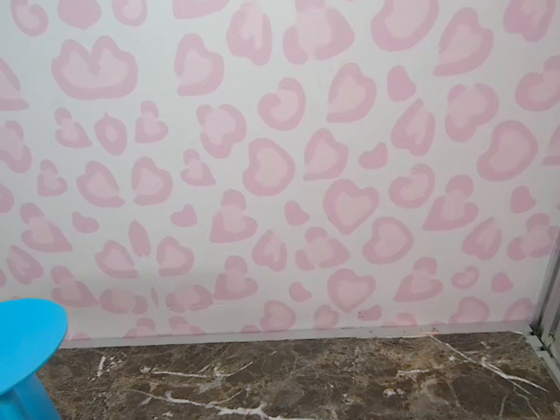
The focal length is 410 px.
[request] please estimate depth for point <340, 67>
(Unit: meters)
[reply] 0.492 m
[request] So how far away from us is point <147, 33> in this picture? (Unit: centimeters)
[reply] 48.6 cm
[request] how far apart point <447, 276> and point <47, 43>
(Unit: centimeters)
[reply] 59.0 cm
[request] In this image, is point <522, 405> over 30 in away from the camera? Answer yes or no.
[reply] No
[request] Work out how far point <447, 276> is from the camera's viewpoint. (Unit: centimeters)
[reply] 59.2 cm
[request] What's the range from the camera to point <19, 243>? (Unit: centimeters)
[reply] 59.4 cm
